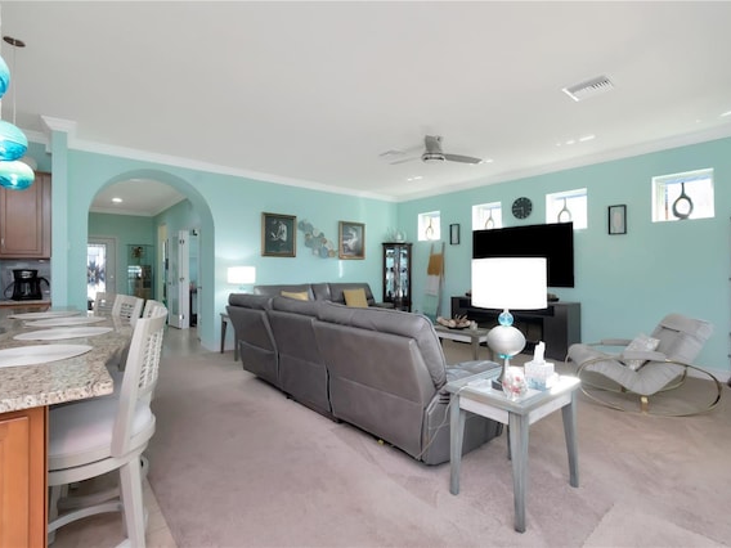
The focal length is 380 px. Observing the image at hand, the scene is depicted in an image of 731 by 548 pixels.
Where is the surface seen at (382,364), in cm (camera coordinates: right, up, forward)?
(11, -55, 229)

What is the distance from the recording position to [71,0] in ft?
7.42

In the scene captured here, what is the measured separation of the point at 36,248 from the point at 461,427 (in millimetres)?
4682

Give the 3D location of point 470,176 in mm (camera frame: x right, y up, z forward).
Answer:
(1754, 1618, 6267)

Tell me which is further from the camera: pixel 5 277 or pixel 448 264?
pixel 448 264

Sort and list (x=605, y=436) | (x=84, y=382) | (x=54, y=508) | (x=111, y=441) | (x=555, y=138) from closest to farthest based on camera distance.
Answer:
(x=84, y=382) → (x=111, y=441) → (x=54, y=508) → (x=605, y=436) → (x=555, y=138)

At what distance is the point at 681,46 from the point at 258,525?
3.90m

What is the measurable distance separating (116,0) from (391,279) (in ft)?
19.6

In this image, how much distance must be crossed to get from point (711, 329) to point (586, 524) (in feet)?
7.78

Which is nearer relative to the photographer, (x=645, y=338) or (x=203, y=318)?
(x=645, y=338)

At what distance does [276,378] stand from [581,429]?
2.58 m

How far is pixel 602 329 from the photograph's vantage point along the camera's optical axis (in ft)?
15.9

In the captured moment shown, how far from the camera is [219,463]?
92.4 inches

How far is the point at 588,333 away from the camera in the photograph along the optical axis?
499 centimetres

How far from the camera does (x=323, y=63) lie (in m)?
2.85

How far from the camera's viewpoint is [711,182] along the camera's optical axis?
407cm

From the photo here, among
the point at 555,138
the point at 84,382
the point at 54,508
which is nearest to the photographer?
the point at 84,382

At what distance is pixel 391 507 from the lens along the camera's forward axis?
188cm

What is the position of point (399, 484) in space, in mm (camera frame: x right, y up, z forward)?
(191, -1157, 2083)

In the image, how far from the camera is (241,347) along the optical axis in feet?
13.6

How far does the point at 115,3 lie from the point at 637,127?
4695 mm

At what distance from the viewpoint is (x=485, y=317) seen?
19.8 feet

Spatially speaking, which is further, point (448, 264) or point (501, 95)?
point (448, 264)
